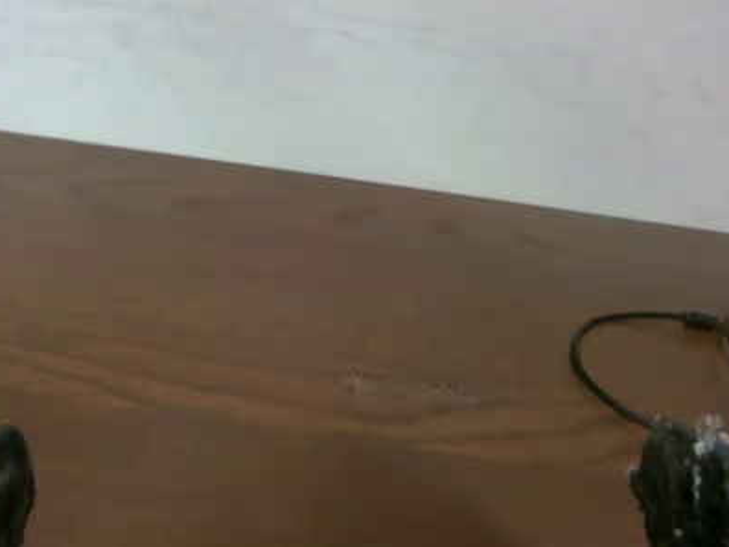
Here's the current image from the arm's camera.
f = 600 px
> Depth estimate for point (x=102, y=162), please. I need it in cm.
Looks like 56.7 cm.
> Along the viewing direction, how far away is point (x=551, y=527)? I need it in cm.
Point (x=551, y=527) sits about 29.5 cm away.
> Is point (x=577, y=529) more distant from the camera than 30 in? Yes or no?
no
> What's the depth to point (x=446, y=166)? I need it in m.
Point (x=446, y=166) sits about 0.614 m away.
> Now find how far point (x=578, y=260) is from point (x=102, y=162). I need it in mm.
About 456 mm apart.
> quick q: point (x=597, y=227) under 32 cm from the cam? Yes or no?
no
